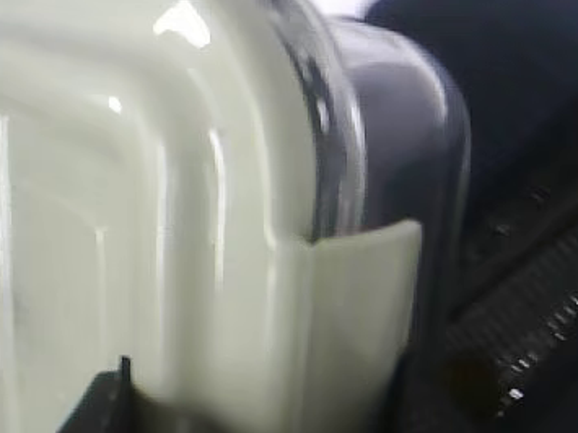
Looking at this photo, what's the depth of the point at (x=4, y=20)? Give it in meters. approximately 0.132 m
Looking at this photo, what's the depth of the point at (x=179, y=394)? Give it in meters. approximately 0.103 m
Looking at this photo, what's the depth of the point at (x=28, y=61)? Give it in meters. approximately 0.124 m
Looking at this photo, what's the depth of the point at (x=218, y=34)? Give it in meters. approximately 0.100 m
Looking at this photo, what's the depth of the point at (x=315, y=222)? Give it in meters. approximately 0.095 m
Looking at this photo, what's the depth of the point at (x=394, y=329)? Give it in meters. approximately 0.106 m
